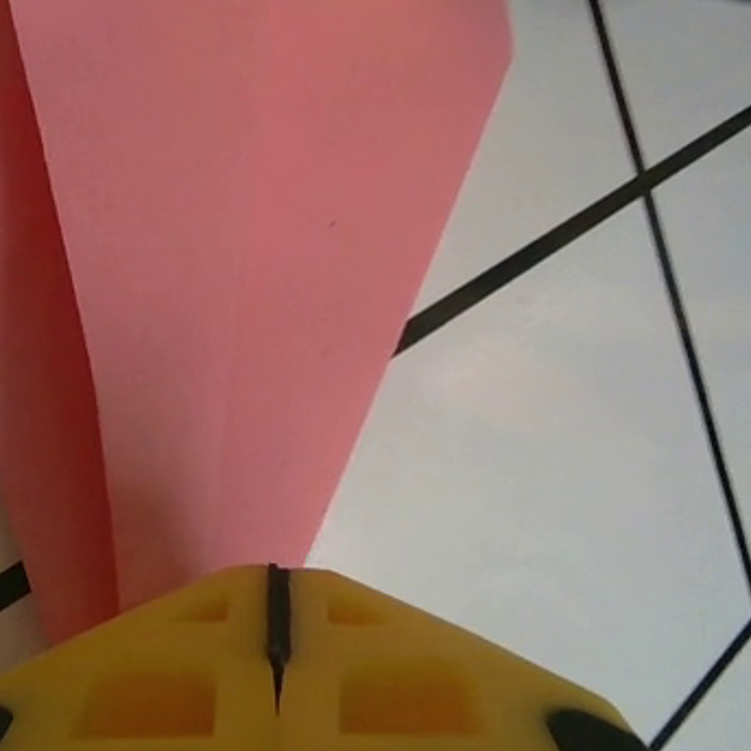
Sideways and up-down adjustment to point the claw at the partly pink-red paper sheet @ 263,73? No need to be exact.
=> left: 0 cm, then up: 5 cm
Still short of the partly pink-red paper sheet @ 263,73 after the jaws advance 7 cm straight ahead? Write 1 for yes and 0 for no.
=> 0
